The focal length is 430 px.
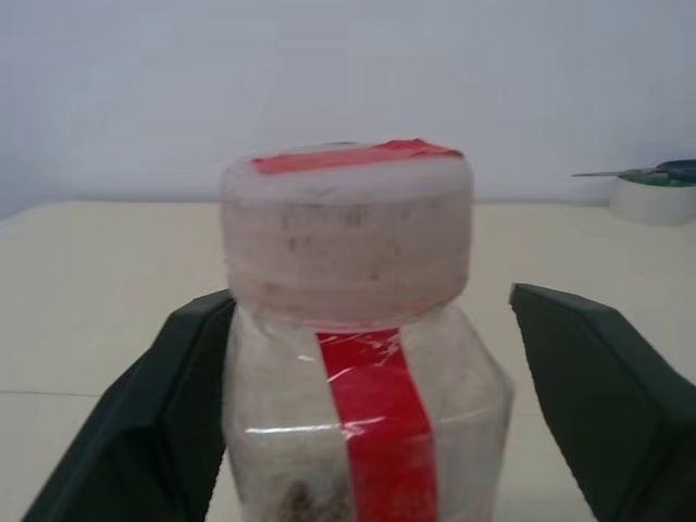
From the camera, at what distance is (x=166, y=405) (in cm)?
6.0

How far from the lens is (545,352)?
0.085 metres

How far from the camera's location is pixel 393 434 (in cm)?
6.5

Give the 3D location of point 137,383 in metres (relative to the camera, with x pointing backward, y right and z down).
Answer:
(-0.063, -0.031, 0.018)

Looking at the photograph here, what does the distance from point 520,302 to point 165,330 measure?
0.230 ft

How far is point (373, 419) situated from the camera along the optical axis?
66 mm

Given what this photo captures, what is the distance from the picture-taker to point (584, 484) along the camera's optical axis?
0.238ft

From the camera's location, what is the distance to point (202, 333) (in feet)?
0.232

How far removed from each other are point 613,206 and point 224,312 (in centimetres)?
56.2

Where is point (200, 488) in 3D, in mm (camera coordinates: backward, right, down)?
(-69, -24, 37)

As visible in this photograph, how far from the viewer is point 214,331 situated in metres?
0.074

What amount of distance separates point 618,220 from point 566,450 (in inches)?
20.11

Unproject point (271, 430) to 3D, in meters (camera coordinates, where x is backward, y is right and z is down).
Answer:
(-0.067, -0.012, 0.026)

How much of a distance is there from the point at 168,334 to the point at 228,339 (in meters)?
0.011

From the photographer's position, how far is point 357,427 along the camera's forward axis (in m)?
0.066

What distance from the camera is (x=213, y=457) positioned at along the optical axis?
0.239 ft

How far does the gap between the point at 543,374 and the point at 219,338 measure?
63mm
